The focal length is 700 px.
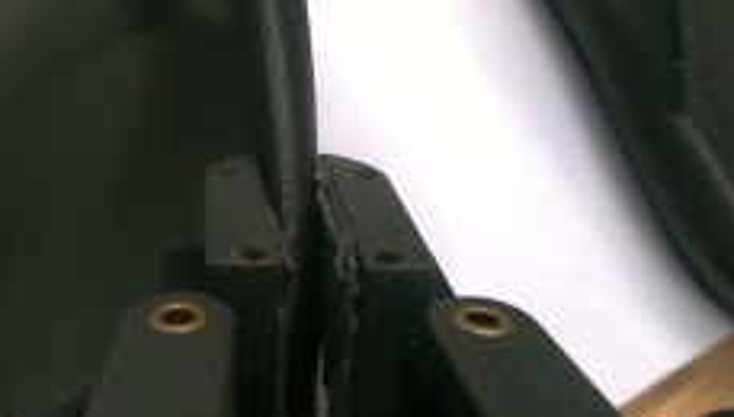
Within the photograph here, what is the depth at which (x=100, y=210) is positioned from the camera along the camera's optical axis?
0.120 metres

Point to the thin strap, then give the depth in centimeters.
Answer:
(290, 88), 10.9 centimeters

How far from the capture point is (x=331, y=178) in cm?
10.6

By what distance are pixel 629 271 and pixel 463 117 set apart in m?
0.065

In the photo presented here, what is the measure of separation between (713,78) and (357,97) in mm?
102

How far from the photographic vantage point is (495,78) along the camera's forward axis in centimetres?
23.7

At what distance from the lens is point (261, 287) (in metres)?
0.082

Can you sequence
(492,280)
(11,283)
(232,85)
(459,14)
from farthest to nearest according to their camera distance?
(459,14)
(492,280)
(232,85)
(11,283)

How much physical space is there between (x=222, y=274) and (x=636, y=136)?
16.6 centimetres

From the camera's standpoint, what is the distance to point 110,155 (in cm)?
12.6

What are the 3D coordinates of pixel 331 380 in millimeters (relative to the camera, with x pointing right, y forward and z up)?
(-5, 91, -22)

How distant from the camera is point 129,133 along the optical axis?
0.423ft

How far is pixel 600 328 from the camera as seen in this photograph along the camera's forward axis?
195 millimetres

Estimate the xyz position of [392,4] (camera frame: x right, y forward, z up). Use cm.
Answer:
(0.8, 24.7, 7.0)

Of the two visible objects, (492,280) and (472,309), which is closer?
(472,309)

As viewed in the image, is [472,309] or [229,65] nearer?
[472,309]

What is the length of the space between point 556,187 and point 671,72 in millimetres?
42

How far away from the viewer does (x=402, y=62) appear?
0.233 meters
